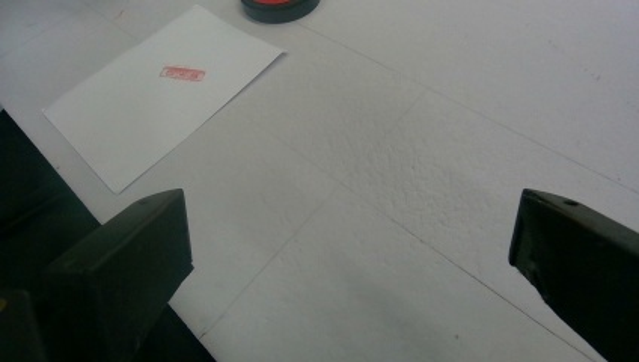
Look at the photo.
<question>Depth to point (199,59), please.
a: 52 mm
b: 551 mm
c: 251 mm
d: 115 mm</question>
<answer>c</answer>
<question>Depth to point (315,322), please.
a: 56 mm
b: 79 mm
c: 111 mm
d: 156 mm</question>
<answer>d</answer>
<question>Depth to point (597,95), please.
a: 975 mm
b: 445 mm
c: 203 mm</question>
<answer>c</answer>
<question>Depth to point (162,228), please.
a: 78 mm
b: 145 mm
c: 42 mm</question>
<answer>a</answer>
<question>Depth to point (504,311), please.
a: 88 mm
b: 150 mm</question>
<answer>b</answer>
